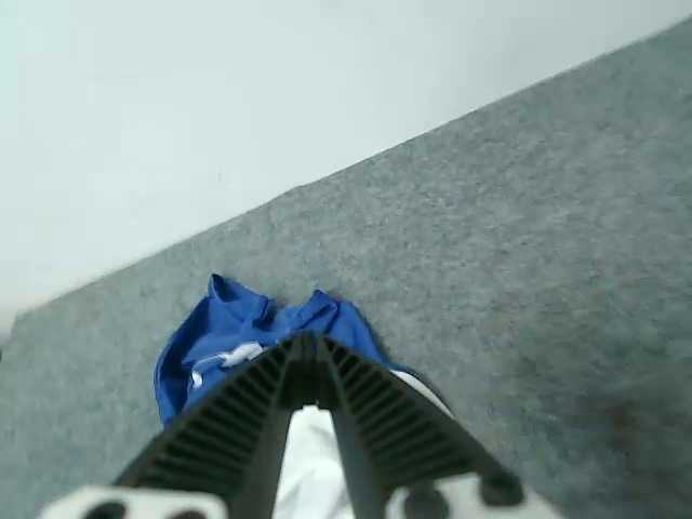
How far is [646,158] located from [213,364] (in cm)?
36.1

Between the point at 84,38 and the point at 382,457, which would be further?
the point at 84,38

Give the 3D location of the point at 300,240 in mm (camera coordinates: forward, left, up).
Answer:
(470, 43, 20)

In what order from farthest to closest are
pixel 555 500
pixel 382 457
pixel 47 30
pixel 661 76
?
pixel 661 76 → pixel 47 30 → pixel 555 500 → pixel 382 457

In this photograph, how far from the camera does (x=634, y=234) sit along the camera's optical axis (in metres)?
0.337

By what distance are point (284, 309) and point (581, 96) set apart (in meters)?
0.320

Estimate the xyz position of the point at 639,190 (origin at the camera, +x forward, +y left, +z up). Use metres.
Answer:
(0.355, -0.214, 0.051)

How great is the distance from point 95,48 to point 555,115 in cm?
38.7

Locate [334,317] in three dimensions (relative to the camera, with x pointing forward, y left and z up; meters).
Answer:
(0.379, 0.008, -0.044)

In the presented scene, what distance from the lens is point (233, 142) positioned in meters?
0.467

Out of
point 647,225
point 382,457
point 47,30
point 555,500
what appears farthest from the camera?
point 47,30

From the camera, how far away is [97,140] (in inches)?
17.49

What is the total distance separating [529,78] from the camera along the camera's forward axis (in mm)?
465

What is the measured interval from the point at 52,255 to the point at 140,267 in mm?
94

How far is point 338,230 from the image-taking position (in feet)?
1.495

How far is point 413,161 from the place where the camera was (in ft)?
1.545

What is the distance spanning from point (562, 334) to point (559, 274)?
47 mm

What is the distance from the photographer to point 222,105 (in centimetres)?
43.8

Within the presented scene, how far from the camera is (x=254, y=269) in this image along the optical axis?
1.543 ft

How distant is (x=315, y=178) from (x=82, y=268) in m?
0.289

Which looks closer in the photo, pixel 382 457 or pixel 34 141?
pixel 382 457

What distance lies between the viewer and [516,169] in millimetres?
414
